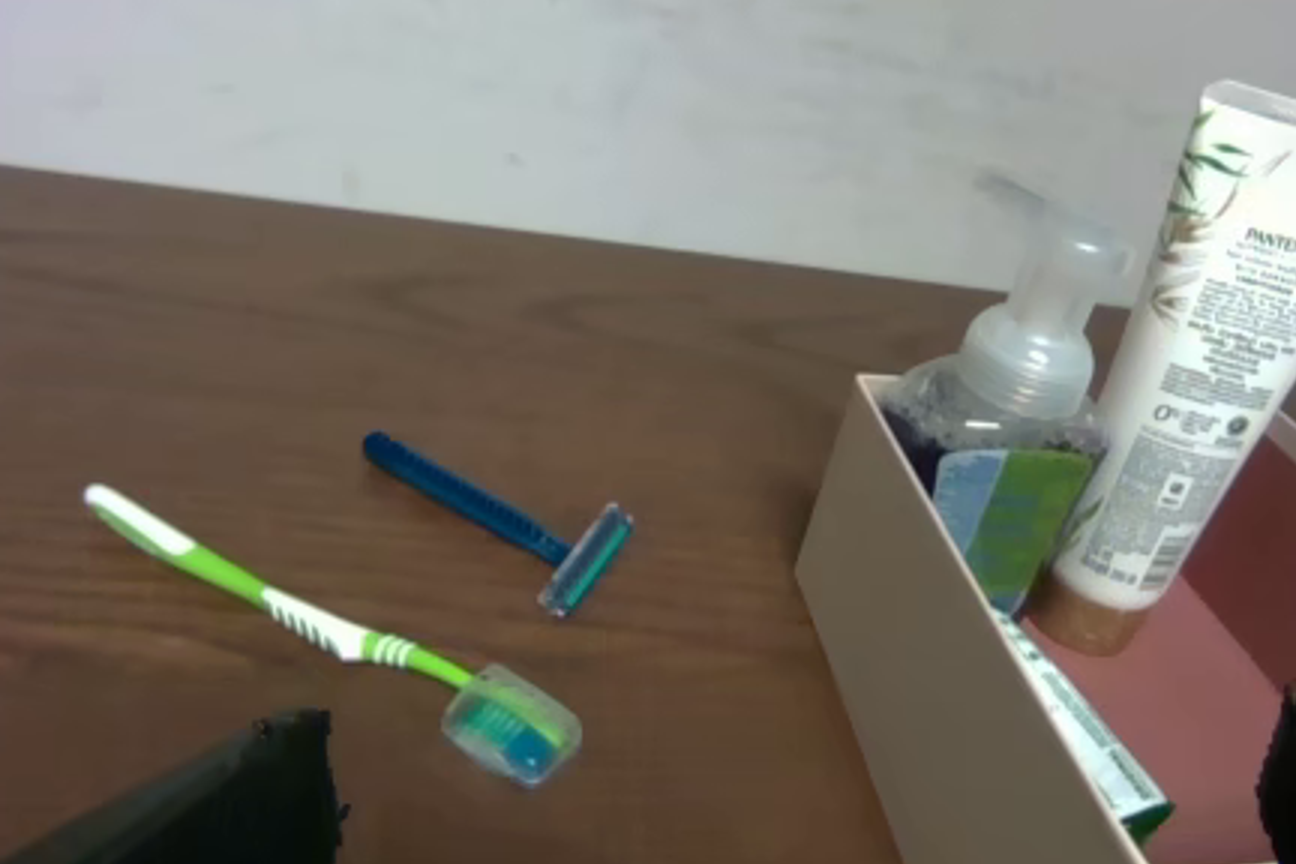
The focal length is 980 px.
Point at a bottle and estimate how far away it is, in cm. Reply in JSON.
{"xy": [991, 409], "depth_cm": 30.8}
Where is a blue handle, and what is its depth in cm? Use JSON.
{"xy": [391, 454], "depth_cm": 37.5}
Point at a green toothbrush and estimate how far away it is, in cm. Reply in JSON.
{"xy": [511, 724], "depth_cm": 28.1}
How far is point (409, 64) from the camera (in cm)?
53.1
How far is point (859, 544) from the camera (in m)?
0.323
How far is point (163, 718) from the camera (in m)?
0.270
